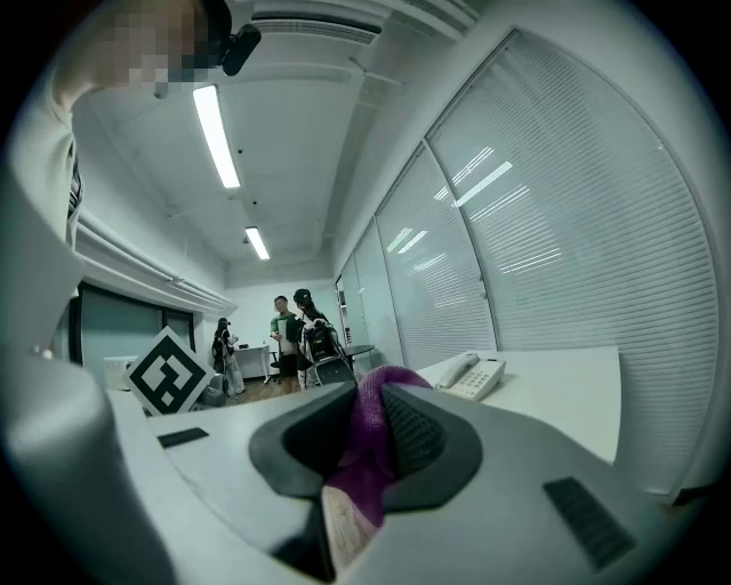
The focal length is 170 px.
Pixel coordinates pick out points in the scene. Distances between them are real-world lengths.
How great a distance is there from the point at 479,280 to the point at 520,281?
23.7 centimetres

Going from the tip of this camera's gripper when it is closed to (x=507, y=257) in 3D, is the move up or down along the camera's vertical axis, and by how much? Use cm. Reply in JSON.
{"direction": "up", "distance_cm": 25.2}

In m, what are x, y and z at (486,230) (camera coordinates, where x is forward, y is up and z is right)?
(0.840, 0.375, 0.674)

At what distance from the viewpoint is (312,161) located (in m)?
2.26

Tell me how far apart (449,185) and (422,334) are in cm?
122.0

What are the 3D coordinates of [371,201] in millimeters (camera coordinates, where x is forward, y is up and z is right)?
(2153, 1266, 54)

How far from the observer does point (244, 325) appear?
4178 mm

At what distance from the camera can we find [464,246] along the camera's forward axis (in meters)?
1.00

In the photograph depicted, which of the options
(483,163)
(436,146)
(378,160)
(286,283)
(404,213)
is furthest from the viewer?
(286,283)

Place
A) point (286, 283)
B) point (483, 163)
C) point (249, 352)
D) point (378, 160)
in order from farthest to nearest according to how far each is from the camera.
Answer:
point (286, 283) > point (249, 352) > point (378, 160) > point (483, 163)

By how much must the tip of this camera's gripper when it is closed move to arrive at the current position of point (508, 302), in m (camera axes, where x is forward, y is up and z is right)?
(0.660, 0.019, 0.753)

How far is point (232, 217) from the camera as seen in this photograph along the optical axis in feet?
9.04

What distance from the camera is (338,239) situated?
404.6 cm

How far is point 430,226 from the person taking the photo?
1267 millimetres

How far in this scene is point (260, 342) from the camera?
4.21 m

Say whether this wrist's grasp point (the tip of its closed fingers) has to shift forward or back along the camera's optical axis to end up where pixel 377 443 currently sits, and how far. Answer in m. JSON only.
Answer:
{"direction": "back", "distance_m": 0.027}

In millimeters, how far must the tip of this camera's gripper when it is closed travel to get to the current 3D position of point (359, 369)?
4010

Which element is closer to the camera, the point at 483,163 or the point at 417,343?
the point at 483,163

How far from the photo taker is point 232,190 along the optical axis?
2.09 meters

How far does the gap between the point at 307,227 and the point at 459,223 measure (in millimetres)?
3924

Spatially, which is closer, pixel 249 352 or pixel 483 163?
pixel 483 163

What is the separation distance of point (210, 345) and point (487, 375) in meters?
4.97

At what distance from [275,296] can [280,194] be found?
2842 millimetres

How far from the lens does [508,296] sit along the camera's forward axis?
30.07 inches

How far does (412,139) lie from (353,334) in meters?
3.55

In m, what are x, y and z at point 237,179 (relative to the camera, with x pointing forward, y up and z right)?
(1.533, 1.379, -1.553)

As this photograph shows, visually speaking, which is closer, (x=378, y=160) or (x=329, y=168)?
(x=378, y=160)
